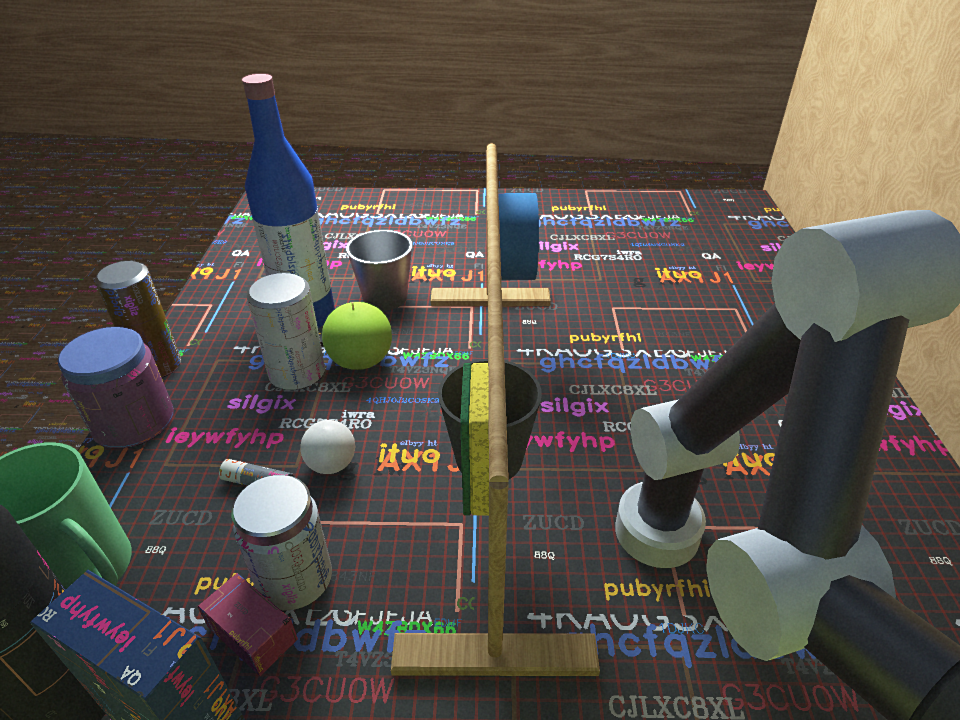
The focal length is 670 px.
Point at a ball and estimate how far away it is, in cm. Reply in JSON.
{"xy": [327, 447], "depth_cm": 64.2}
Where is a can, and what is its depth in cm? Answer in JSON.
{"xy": [287, 330], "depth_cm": 71.4}
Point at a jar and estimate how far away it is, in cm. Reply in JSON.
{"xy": [282, 541], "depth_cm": 50.3}
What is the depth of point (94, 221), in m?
2.660
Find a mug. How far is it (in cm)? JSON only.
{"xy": [68, 517], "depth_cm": 51.8}
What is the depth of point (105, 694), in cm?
39.3
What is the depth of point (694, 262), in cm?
98.4
